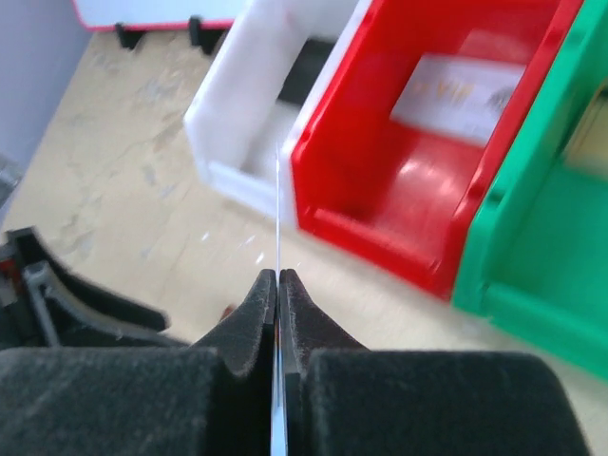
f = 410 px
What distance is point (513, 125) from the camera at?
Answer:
21.6 centimeters
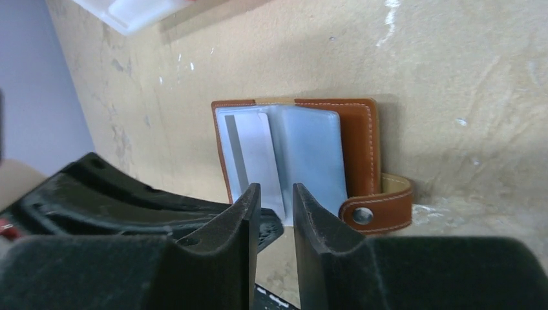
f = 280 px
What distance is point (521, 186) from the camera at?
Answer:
11.8 centimeters
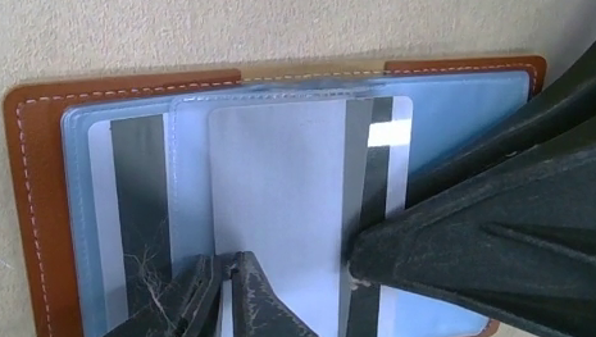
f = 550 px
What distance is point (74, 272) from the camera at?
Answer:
13.7 centimeters
